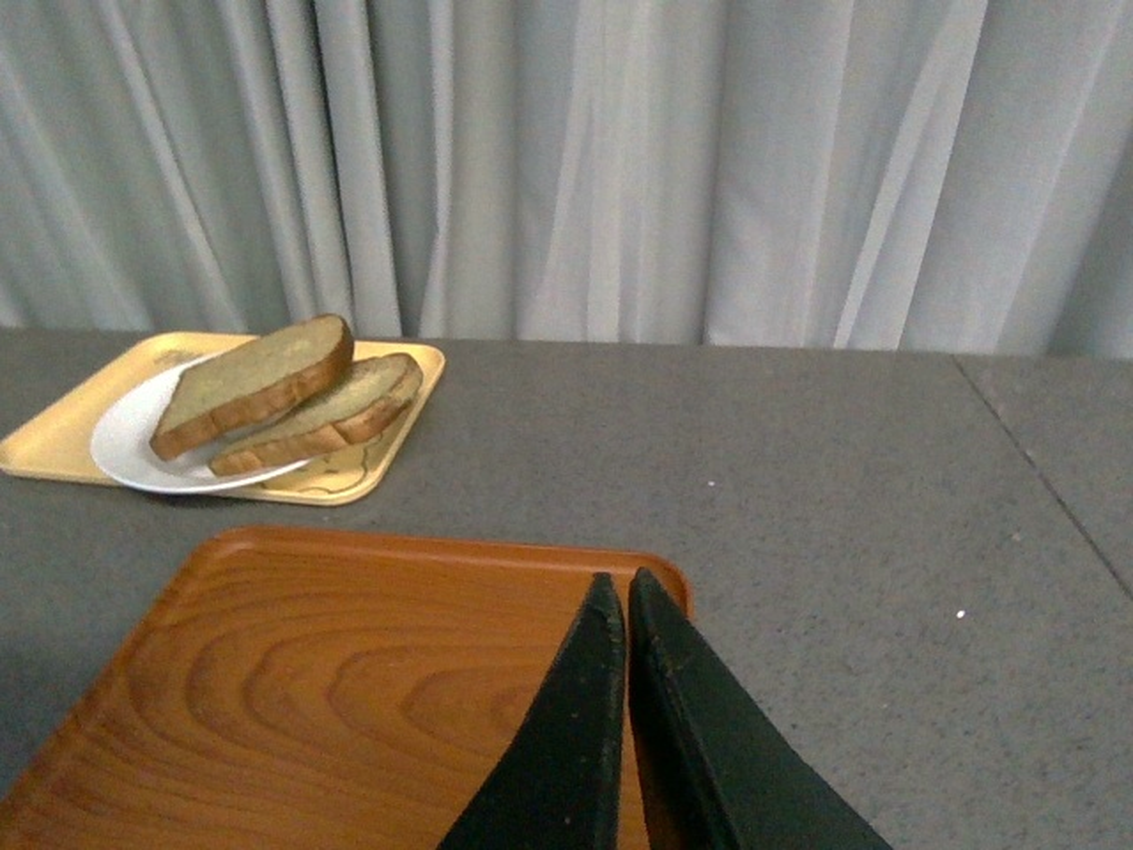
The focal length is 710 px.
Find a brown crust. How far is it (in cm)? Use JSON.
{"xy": [321, 376], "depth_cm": 48.3}
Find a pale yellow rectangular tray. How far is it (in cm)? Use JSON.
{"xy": [48, 447], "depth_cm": 55.7}
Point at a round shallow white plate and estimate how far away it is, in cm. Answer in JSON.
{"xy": [124, 455], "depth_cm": 52.3}
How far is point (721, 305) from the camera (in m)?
0.647
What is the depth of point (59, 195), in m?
0.647
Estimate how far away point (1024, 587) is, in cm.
41.9
